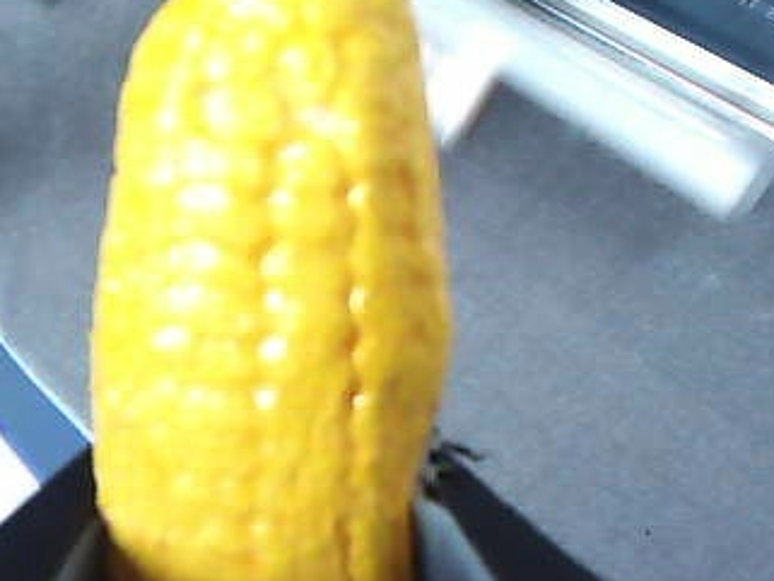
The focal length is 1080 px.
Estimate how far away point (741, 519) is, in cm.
39.7
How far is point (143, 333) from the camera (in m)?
0.100
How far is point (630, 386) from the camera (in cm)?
42.9
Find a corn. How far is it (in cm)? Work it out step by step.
Position in the image: (273, 326)
Edge pixels: (95, 362), (445, 368)
Span in pixels = √((445 − 95)² + (368 − 362)²) = 350 px
Physical span ≈ 3.3 cm
Distance = focal length × physical span / span in pixels = 1080 × 3.3 / 350 = 10.2 cm
